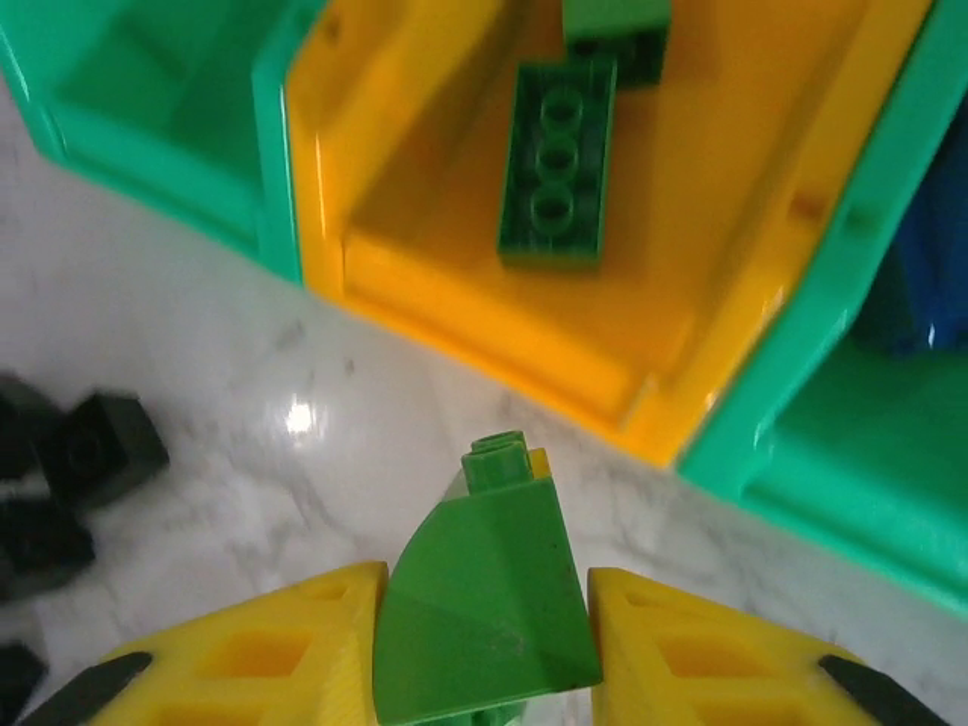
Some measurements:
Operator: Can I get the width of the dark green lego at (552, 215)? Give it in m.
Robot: 0.030m or so.
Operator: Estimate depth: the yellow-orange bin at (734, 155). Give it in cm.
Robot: The yellow-orange bin at (734, 155) sits about 19.4cm away.
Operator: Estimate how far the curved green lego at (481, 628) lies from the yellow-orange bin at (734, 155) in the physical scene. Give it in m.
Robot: Roughly 0.176m in a straight line.
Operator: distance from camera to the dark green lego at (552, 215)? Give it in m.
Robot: Looks like 0.181m.
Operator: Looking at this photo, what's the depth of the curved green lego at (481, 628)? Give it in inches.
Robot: Around 3.1in.
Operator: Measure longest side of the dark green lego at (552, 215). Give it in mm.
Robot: Estimated 64mm.
